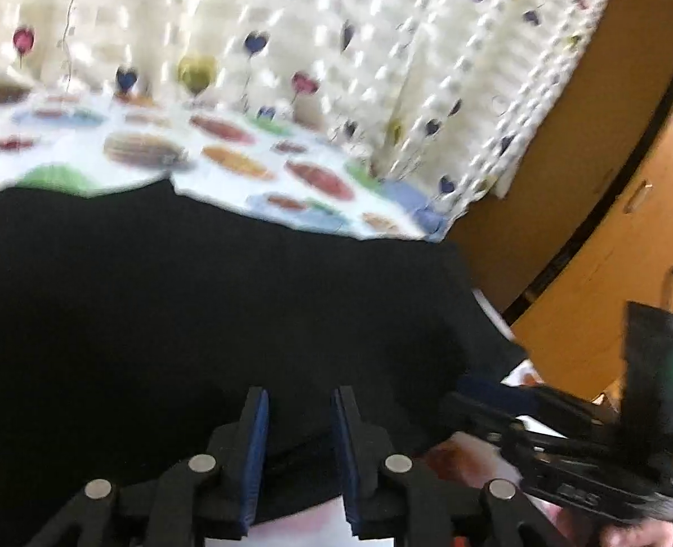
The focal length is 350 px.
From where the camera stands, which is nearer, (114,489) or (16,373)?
(114,489)

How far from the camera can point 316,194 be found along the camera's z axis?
40.8 centimetres

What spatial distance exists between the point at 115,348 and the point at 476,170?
924 mm

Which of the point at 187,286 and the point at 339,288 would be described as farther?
the point at 339,288

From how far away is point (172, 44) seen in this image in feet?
1.29

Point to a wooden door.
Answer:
(613,202)

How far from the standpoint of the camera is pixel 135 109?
0.37 meters

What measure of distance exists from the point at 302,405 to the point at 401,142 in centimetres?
73.6

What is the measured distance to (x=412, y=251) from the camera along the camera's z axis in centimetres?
35.8

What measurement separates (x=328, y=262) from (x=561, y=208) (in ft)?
2.92

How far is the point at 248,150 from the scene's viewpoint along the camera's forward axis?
41.5 cm

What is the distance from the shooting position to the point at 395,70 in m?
0.66

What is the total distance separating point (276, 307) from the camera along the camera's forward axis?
0.21 meters

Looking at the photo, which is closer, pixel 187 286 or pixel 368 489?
pixel 368 489

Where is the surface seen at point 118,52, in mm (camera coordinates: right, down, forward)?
(-299, -336, 353)

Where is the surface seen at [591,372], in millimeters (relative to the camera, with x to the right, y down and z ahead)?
(607, 208, 624)

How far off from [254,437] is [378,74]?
2.433 feet

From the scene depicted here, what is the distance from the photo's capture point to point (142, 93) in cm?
42.9
